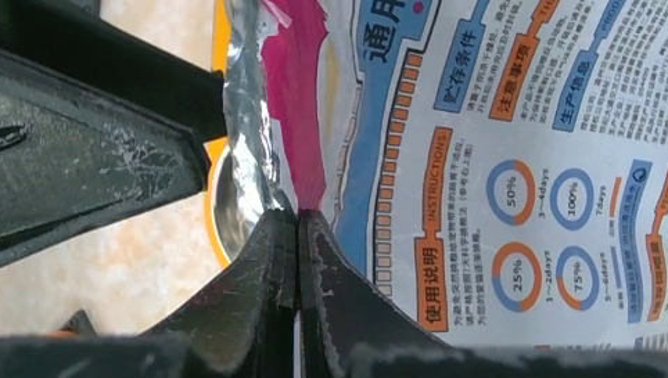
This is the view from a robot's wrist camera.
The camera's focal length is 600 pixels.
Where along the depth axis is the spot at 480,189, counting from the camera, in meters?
0.223 m.
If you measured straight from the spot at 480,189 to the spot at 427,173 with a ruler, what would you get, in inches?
1.1 in.
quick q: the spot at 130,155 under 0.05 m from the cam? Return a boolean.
False
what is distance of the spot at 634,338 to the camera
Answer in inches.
10.6 in.
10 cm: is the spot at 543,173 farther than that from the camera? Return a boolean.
True
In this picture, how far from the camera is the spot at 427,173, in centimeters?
20.6 cm.
